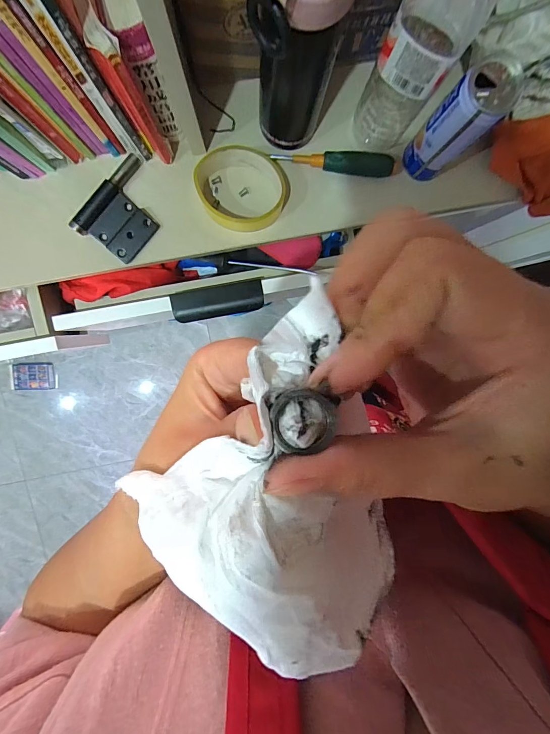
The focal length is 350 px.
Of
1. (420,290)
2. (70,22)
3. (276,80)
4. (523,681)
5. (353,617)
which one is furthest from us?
(276,80)

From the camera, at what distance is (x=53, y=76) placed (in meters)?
0.282

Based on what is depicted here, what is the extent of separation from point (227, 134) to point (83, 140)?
0.160 meters

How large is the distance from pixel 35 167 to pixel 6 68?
0.142m

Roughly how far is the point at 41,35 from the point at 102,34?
0.043 meters

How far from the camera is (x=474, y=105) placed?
0.304 m

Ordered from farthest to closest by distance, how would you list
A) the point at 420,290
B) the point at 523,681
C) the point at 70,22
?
1. the point at 70,22
2. the point at 523,681
3. the point at 420,290

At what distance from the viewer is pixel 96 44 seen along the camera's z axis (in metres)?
0.247

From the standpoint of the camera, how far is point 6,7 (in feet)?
0.737

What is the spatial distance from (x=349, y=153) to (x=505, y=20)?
173 mm

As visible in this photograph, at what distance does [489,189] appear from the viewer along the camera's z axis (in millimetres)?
430

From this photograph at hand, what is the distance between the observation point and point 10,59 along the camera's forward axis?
26.7 centimetres

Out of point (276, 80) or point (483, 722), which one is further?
point (276, 80)

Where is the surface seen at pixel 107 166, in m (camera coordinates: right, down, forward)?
(-0.197, -0.235, 0.411)

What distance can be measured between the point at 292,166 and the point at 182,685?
1.529 ft

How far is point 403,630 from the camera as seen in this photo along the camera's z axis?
0.153m

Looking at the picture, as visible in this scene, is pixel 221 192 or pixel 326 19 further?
pixel 221 192

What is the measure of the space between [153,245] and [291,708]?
1.419 ft

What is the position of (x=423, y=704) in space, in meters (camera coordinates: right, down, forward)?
(0.054, 0.123, 0.127)

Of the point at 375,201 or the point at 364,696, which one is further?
the point at 375,201

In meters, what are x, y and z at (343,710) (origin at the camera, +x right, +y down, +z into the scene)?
(0.027, 0.135, 0.138)

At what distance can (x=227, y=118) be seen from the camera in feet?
1.356

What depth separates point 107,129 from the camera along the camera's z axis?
36.2 centimetres
